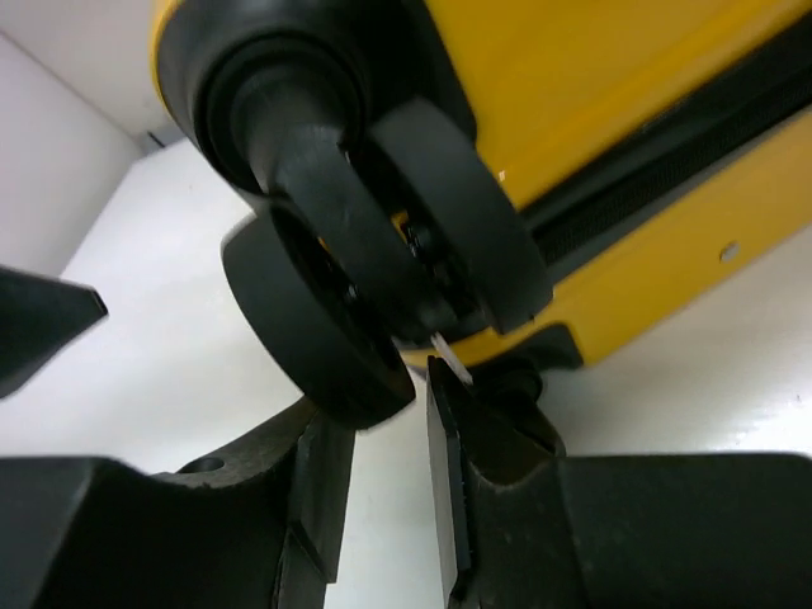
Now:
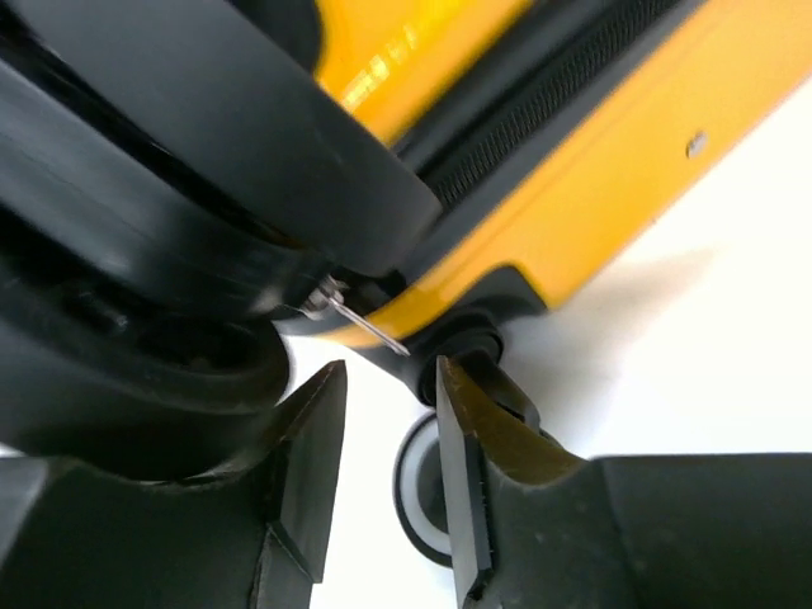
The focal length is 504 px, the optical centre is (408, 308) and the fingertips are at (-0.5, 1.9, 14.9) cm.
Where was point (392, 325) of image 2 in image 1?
[460, 353]
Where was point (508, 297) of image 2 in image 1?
[553, 349]
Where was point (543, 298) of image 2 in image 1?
[582, 355]
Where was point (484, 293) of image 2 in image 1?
[535, 343]
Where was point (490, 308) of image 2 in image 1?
[536, 356]
